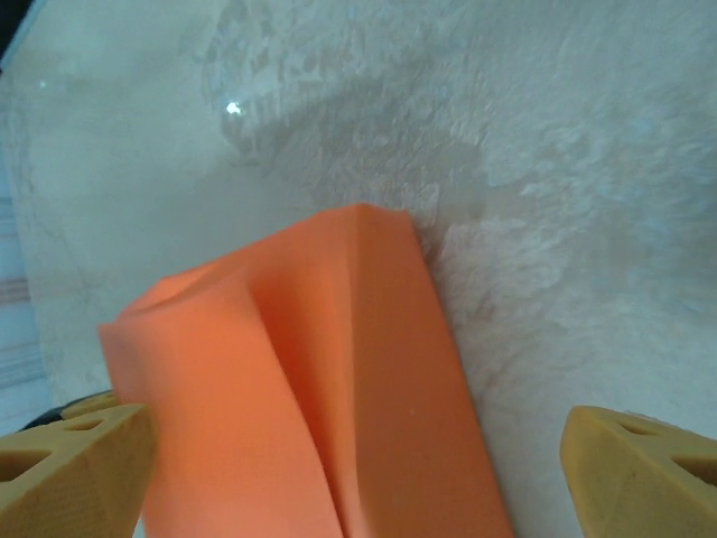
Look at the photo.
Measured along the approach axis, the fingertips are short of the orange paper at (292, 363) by 3 centimeters.
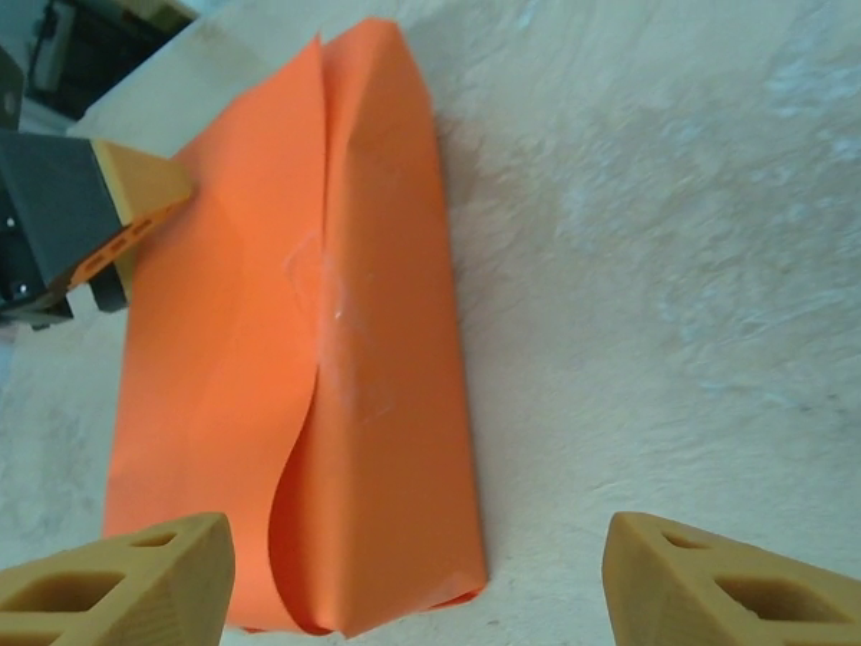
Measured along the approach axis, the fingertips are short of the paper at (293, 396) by 8 centimeters.
